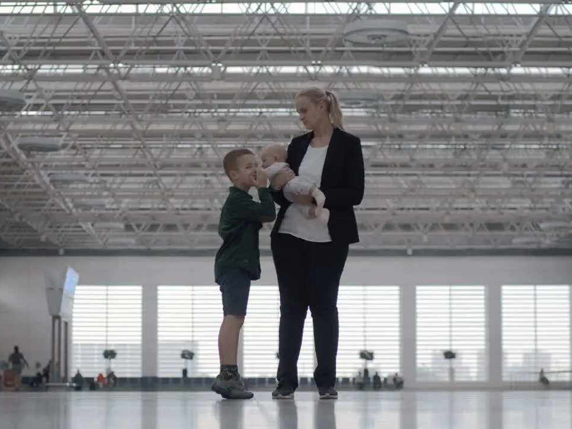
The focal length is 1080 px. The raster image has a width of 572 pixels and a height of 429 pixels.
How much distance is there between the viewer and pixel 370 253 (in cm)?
5627

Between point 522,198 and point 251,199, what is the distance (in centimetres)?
4126

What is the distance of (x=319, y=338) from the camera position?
637 cm

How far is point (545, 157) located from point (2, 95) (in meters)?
21.0

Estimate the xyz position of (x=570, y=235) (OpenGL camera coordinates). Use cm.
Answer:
(1437, -104, -5466)

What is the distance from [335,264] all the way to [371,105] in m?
22.0

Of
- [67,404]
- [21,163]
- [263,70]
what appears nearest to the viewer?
[67,404]

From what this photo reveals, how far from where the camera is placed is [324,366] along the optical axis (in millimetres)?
6319

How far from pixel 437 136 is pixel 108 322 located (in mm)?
25546

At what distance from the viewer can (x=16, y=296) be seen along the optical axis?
55.2 m

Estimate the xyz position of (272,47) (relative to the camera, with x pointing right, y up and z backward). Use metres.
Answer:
(-0.33, 4.12, -26.53)

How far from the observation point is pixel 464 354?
55541 mm

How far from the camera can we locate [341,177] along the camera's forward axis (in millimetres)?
6529

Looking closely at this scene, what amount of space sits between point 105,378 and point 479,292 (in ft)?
64.6

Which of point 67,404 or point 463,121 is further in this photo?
point 463,121

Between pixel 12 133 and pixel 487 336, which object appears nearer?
pixel 12 133

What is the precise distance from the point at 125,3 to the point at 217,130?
36.6ft

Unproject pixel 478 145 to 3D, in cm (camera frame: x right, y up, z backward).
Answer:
(635, 229, -3569)

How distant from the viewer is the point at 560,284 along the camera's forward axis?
56.2 meters

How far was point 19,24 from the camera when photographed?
83.3 ft

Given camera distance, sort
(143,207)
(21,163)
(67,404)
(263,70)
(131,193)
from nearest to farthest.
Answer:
(67,404), (263,70), (21,163), (131,193), (143,207)

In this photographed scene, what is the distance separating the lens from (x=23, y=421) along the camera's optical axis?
3607 millimetres

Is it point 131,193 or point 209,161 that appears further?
point 131,193
